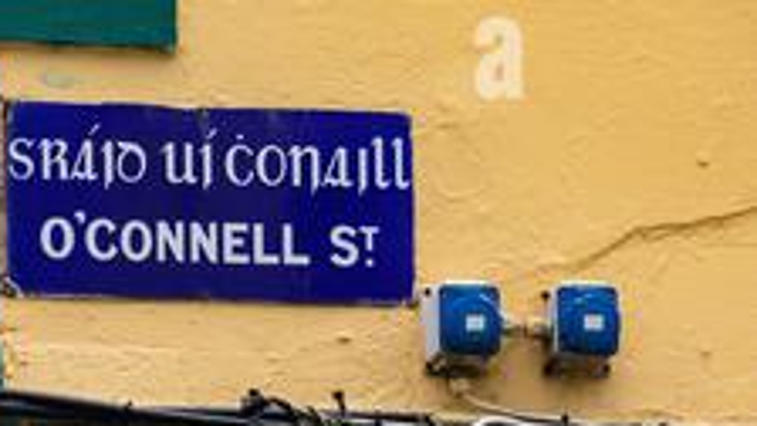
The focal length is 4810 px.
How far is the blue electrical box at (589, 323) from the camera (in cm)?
1236.7
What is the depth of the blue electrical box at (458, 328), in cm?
1229.7
